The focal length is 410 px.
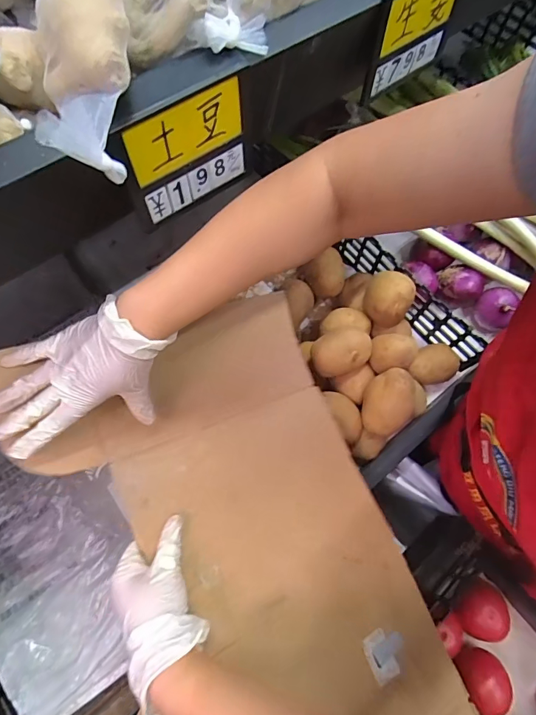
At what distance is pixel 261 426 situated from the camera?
51.7 cm

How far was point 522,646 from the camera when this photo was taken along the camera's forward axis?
58.0 cm

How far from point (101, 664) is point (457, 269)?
796 millimetres

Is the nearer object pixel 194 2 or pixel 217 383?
pixel 194 2

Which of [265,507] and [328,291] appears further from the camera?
[328,291]

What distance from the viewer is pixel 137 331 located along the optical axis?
1.137ft

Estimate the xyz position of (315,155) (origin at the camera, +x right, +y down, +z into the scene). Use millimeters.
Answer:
(37, -160, 318)

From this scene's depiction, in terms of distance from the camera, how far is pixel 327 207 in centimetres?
31.9

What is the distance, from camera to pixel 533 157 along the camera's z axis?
0.746 ft

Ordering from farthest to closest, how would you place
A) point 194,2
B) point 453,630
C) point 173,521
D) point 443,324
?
point 443,324 > point 453,630 > point 173,521 > point 194,2

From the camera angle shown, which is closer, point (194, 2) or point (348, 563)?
point (194, 2)

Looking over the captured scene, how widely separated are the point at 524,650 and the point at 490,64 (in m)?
1.13

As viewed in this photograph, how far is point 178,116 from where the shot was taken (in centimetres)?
28.2

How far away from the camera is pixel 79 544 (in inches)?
23.87

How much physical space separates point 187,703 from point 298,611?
0.515ft

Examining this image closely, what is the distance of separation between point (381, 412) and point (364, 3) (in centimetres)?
45.0

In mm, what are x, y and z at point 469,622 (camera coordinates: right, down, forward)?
(260, 341, 552)

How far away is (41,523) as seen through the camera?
0.61 meters

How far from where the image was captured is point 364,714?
1.396ft

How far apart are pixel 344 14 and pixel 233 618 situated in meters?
0.55

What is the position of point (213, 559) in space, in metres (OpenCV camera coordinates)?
(-0.055, 0.204, 0.429)

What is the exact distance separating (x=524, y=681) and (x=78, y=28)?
0.84 m

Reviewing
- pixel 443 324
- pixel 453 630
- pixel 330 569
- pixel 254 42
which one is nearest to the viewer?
pixel 254 42
